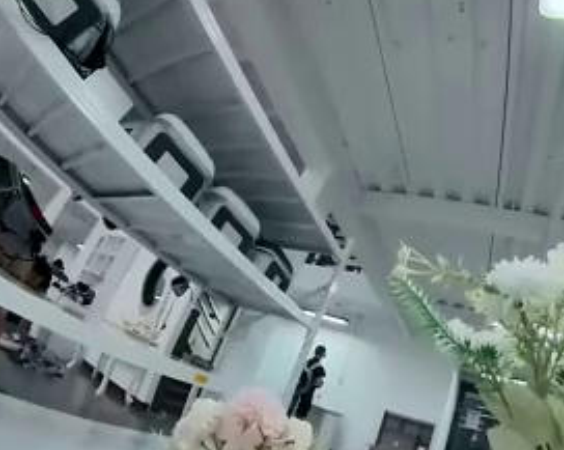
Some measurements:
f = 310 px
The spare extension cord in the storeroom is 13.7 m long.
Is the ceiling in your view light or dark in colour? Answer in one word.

Light

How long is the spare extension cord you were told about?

13.7 m

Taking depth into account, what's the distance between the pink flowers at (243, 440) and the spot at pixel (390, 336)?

about 5.10 metres

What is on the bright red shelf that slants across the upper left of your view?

The shelf is white, not red; it holds black-and-white objects.

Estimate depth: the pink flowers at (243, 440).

about 0.28 metres

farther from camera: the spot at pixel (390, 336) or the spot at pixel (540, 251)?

the spot at pixel (390, 336)

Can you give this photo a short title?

Tilted view of shelving and flowers

